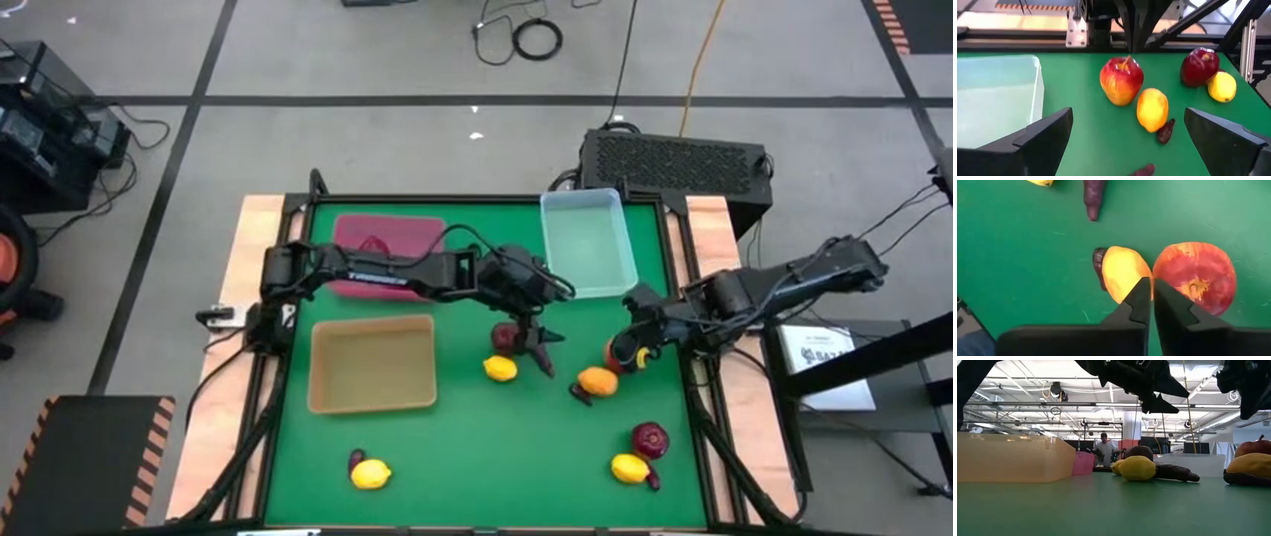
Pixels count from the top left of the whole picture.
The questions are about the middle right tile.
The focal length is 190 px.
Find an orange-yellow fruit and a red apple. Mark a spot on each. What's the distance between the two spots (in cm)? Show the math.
Orange-yellow fruit: at (1121, 269), depth ≈ 20.2 cm
Red apple: at (1198, 274), depth ≈ 15.0 cm
Difference across the image ≈ 6.4 cm
Depth difference = 20.2 − 15.0 = 5.2 cm
Total distance = √(difference across the image² + depth difference²) = √(6.4² + 5.2²) = 8.2 cm
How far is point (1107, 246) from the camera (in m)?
0.260
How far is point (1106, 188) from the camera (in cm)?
25.5
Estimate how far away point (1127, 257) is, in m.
0.210
